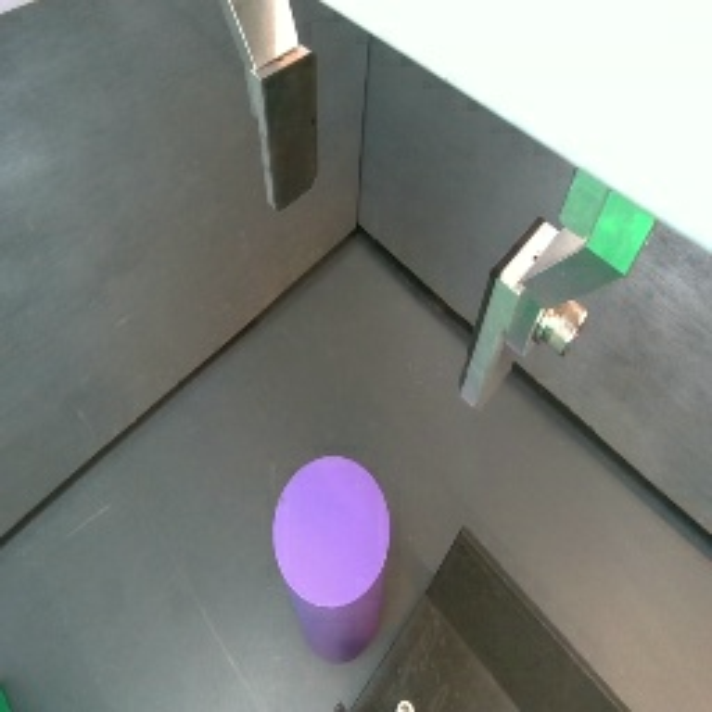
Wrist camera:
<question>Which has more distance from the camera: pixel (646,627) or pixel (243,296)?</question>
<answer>pixel (243,296)</answer>
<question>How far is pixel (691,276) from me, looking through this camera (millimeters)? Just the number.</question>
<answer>272</answer>
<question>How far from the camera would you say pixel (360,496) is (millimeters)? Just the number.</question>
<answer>192</answer>
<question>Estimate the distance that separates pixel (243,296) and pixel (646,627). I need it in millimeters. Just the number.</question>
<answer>322</answer>
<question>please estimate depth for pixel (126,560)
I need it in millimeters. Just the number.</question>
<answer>278</answer>
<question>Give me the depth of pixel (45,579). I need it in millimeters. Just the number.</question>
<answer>273</answer>
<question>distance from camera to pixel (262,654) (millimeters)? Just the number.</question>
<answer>253</answer>
